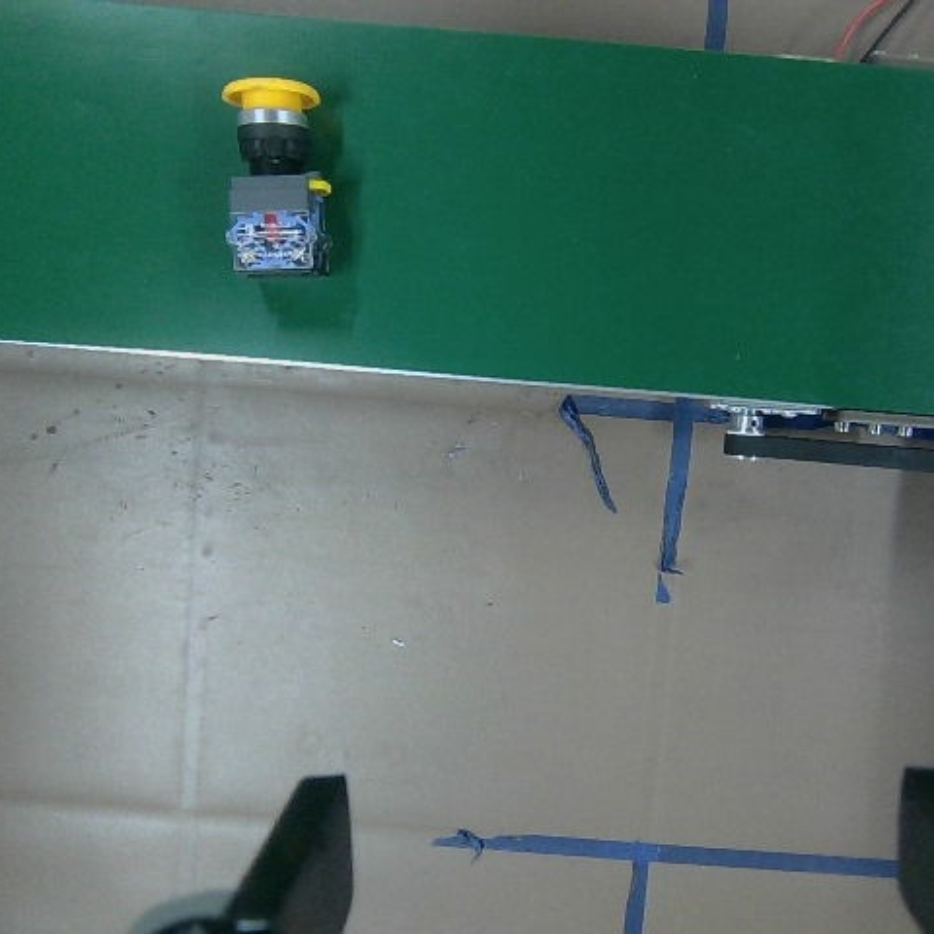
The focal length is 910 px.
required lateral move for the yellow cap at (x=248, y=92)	Left
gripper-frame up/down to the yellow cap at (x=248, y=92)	189 mm up
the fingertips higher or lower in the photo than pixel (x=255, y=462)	Lower
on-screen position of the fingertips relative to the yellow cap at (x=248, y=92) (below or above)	Below
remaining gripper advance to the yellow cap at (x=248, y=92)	240 mm
